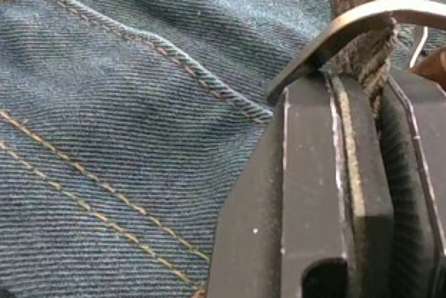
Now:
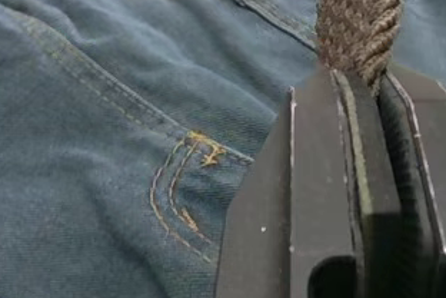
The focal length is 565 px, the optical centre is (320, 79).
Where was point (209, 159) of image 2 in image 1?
out of view
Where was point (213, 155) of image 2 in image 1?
out of view
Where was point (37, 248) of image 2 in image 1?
out of view
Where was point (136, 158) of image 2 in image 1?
out of view
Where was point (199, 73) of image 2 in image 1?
out of view
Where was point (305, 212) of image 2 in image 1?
on the gripper
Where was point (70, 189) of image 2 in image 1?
out of view
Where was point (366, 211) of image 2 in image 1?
on the gripper
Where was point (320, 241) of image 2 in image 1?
on the gripper
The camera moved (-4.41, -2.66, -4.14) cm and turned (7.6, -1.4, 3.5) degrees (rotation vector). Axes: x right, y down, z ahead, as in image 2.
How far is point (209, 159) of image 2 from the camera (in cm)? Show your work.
Same point in image 1: out of view, so can't triangulate
Estimated depth ≈ 20.1 cm
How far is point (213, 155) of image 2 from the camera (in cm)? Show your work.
Same point in image 1: out of view, so can't triangulate
Estimated depth ≈ 20.3 cm
